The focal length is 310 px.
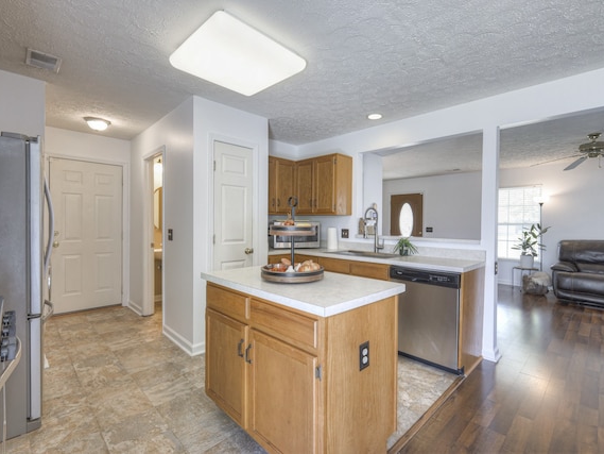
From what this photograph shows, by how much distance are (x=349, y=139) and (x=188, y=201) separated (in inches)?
86.7

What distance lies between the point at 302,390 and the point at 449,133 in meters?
2.81

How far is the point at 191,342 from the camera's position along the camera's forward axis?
2954 mm

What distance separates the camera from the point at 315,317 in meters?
1.29

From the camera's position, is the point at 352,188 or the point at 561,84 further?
the point at 352,188

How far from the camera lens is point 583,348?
3.03 metres

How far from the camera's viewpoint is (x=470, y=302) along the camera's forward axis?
265 centimetres

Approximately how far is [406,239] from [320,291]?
2116 millimetres

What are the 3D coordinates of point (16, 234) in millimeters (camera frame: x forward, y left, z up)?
(1682, 1519, -39)

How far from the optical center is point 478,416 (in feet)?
6.52

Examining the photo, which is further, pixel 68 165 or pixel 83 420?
pixel 68 165

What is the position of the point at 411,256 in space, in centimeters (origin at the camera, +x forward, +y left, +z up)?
(324, -116, -31)

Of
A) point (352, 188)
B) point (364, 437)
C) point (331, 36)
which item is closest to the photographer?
point (364, 437)

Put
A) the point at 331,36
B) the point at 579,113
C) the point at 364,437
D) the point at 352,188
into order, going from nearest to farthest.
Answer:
1. the point at 364,437
2. the point at 331,36
3. the point at 579,113
4. the point at 352,188

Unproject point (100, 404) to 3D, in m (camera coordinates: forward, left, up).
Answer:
(2.14, 1.37, -1.21)

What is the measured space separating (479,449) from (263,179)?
289cm

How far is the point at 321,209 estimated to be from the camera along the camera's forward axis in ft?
13.3

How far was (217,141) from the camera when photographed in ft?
10.2

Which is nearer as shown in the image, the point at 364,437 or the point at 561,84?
the point at 364,437

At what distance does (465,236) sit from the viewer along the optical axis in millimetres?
6745

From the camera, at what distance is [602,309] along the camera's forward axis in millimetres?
4384

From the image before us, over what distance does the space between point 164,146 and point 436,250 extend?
3194mm

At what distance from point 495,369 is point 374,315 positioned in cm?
191
